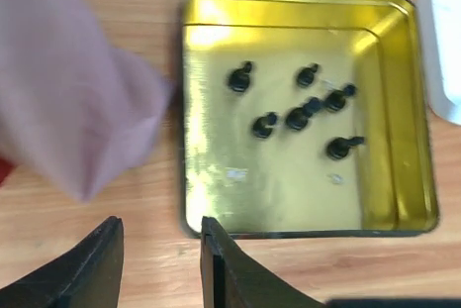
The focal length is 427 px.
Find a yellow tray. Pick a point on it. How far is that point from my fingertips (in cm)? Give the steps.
Where the fingertips would meet: pixel (161, 228), depth ≈ 14.9 cm
Yellow tray: pixel (227, 185), depth ≈ 32.2 cm
Forward = object depth - fingertip depth = 32.2 - 14.9 = 17.3 cm
Right of the fingertips ≈ 4.3 cm
Down from the fingertips ≈ -1.0 cm
Total distance = sqrt(forward^2 + right^2 + down^2) = sqrt(17.3^2 + 4.3^2 + (-1.0)^2) = 17.9 cm
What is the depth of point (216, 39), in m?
0.342
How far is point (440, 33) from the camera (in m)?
0.339
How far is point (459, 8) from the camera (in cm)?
34.3
